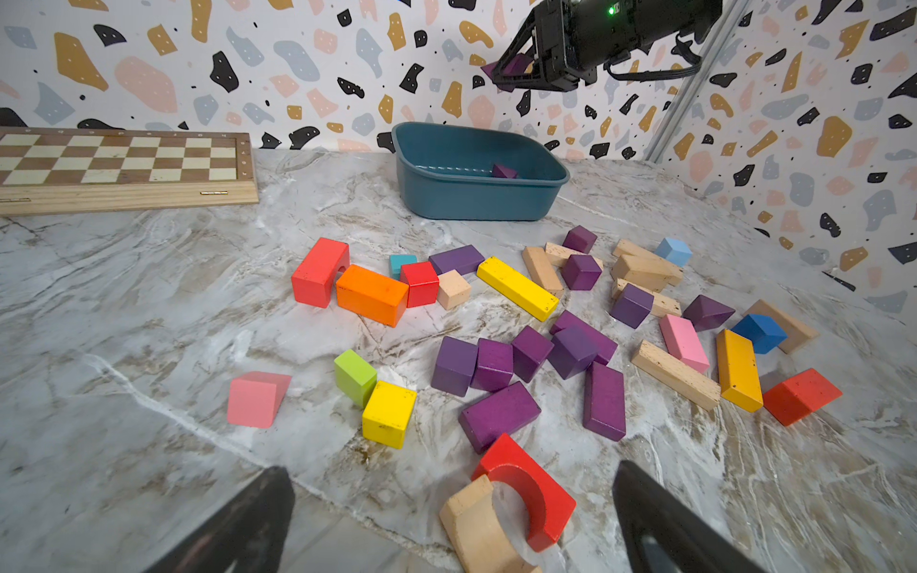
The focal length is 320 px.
Along the image's horizontal axis, which side of the red arch block at (507, 464) do the jaws fall on?
Left
Measured against the chessboard at (176, 175), does the red arch block at (507, 464) sit left or right in the frame?
Right
To bring the chessboard at (176, 175) over to the red arch block at (507, 464), does the robot need to move it down or up in the image?
Down
The chessboard at (176, 175) is fixed. To meet it, should the red arch block at (507, 464) go farther from the camera or closer to the camera? Reply with one of those two words.
Farther
